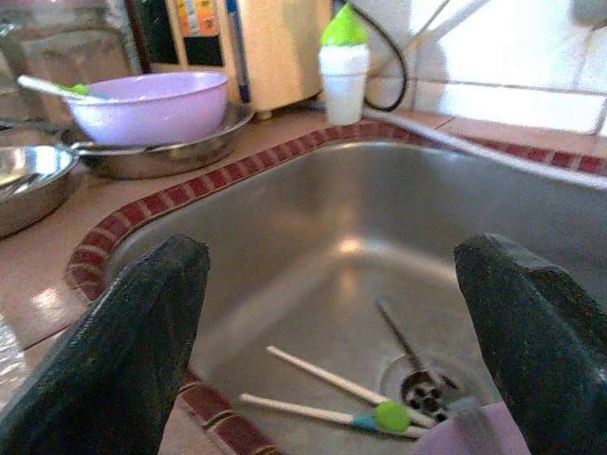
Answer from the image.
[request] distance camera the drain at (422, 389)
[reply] 30.8 centimeters.
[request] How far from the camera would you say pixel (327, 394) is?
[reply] 31.1 centimeters.
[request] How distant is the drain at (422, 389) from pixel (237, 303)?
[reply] 17.7 centimeters.
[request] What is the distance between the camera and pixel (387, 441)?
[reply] 27.5 centimeters.
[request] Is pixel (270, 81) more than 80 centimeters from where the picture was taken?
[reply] Nope.
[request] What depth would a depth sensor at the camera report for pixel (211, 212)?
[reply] 31.7 centimeters.
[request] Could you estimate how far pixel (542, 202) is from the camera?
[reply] 31.4 centimeters.
